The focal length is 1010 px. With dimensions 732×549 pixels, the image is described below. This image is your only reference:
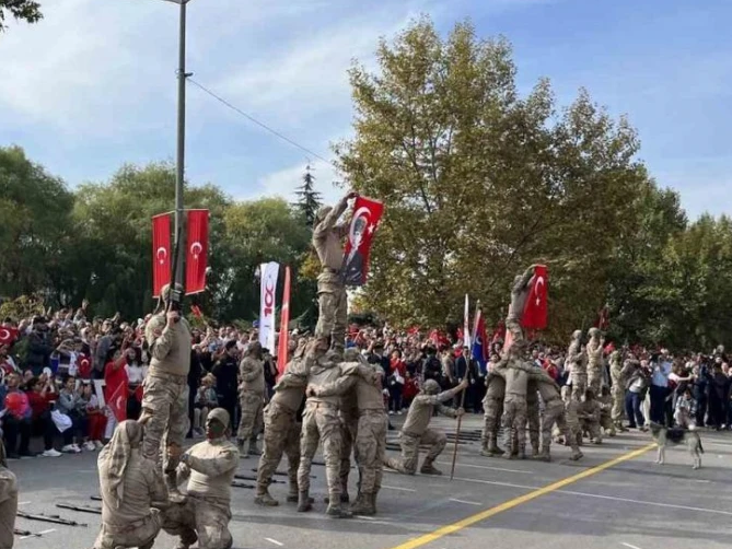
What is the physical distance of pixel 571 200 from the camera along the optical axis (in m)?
35.3

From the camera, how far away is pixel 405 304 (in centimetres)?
3505

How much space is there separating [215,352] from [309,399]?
9.21 meters

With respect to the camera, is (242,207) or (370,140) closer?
(370,140)

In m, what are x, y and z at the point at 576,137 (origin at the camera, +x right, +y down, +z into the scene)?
(7.46, -4.89, 36.18)

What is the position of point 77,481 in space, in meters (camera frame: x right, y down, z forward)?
(-3.76, 2.70, 13.10)

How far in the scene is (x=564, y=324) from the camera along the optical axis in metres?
36.9

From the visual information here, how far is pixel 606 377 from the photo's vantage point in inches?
1049

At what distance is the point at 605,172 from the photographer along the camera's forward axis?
1421 inches

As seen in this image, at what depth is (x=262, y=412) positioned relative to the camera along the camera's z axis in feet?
55.5

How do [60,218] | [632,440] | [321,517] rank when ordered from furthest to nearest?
[60,218]
[632,440]
[321,517]

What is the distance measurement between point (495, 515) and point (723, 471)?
26.0ft

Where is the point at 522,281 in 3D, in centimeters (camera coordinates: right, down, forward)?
(306, 14, 1994)

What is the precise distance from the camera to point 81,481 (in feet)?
43.0

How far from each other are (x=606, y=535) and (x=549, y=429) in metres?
6.98

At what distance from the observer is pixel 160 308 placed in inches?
499

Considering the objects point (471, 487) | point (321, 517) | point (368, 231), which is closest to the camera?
point (321, 517)

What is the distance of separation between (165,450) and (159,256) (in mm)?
5679

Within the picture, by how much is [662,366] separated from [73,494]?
20122 mm

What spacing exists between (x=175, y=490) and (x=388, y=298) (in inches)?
1034

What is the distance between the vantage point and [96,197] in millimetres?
57591

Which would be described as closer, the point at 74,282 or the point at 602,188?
the point at 602,188

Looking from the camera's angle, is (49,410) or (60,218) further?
(60,218)
